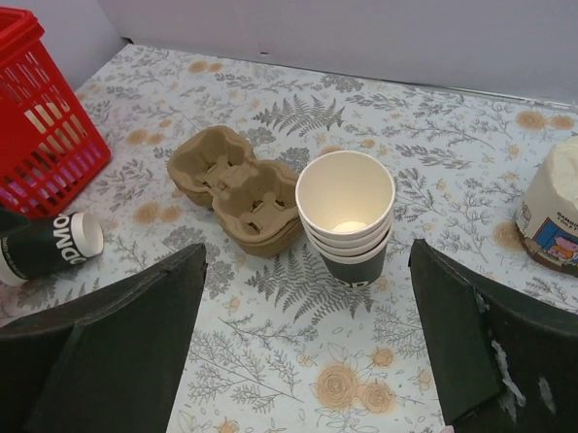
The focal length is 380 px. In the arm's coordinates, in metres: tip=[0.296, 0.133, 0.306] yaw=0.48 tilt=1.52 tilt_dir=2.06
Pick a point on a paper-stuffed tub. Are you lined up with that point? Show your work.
Paper-stuffed tub: pixel (568, 218)
Where the gripper would land if lowered vertically: (360, 397)
Error right in the picture ≈ 0.208 m
Error up in the picture ≈ 0.125 m
Picture right, in the arm's axes = (cos(yaw), sin(yaw)) = (cos(0.48), sin(0.48)) = (0.887, 0.462)
Picture up, in the arm's axes = (-sin(yaw), cos(yaw)) = (-0.462, 0.887)
Move = error right · picture right + error up · picture up = 0.208 · (0.887, 0.462) + 0.125 · (-0.462, 0.887) = (0.127, 0.207) m
Target = tip + move = (0.296, 0.133) + (0.127, 0.207) = (0.423, 0.340) m
Distance to move = √(0.127² + 0.207²) = 0.243 m
Lined up (within 0.02 m)? 0.243 ≥ 0.02, so no
